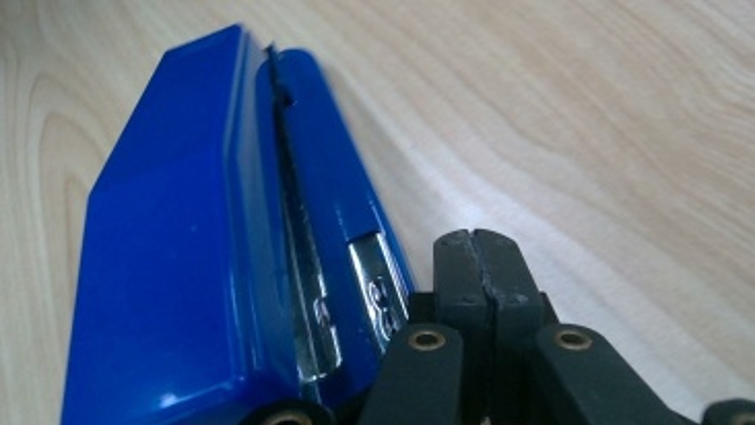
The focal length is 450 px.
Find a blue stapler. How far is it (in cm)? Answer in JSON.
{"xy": [246, 283], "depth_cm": 7.9}
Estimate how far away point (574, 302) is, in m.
0.11
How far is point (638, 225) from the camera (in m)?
0.12
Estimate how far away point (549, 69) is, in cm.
14.4
